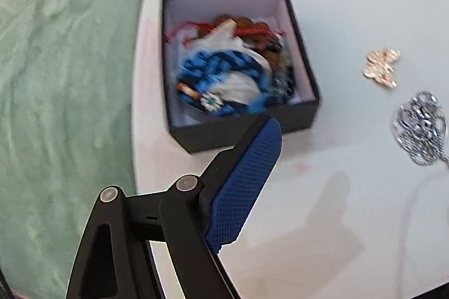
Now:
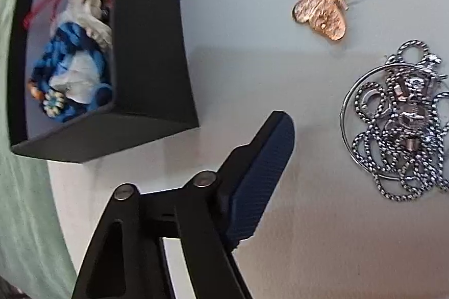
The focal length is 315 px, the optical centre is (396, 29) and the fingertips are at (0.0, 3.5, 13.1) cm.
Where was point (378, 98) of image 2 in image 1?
[410, 116]
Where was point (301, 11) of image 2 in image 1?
[368, 71]
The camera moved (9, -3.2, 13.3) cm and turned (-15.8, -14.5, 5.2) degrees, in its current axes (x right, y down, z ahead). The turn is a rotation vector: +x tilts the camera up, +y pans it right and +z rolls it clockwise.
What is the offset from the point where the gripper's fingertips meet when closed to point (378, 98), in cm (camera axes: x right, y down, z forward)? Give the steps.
In image 1: (410, 116)
Lens distortion: small
With the camera's turn undone = (410, 116) rotated by (15.8, 14.5, -5.2) degrees = (495, 23)
Parallax in x = 495 - 378 = 117 px
Pixels from centre = 495 - 396 = 99 px
Depth = (focal length * move right - pixels from centre * move ahead) / parallax = (315 * 9 - 99 * 13.3) / 117 = (2835 - 1316.7) / 117 = 1518.3 / 117 = 13.0 cm
Right of the camera = (x - centre x) * depth / focal length = (378 - 396) * 13.0 / 315 = -0.7 cm
Down from the camera = (y - centre y) * depth / focal length = (98 - 29) * 13.0 / 315 = 2.8 cm
Offset = (right, down, depth) - fingertips = (-0.7, 2.8, 13.0) - (0.0, 3.5, 13.1) = (-0.7, -0.7, -0.1) cm
If I closed now, would that point be between the fingertips? yes
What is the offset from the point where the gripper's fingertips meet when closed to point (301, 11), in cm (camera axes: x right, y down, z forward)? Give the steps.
In image 1: (368, 71)
Lens distortion: small
With the camera's turn undone = (368, 71) rotated by (15.8, 14.5, -5.2) degrees = (449, -18)
Parallax in x = 449 - 301 = 148 px
Pixels from centre = 449 - 396 = 53 px
Depth = (focal length * move right - pixels from centre * move ahead) / parallax = (315 * 9 - 53 * 13.3) / 148 = (2835 - 704.9) / 148 = 2130.1 / 148 = 14.4 cm
Right of the camera = (x - centre x) * depth / focal length = (301 - 396) * 14.4 / 315 = -4.3 cm
Down from the camera = (y - centre y) * depth / focal length = (11 - 29) * 14.4 / 315 = -0.8 cm
Offset = (right, down, depth) - fingertips = (-4.3, -0.8, 14.4) - (0.0, 3.5, 13.1) = (-4.3, -4.3, 1.3) cm
If I closed now, would that point be between the fingertips? no
